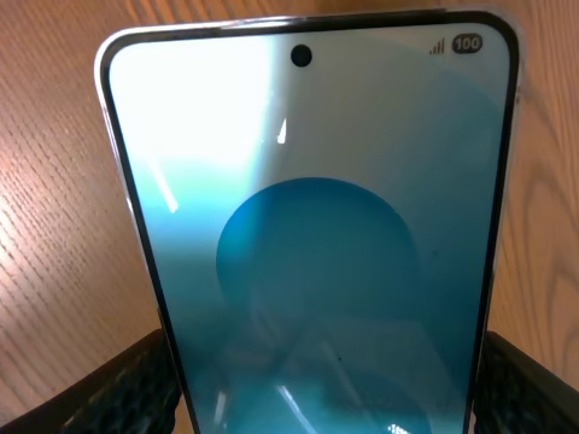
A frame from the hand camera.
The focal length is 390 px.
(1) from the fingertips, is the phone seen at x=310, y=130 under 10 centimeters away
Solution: yes
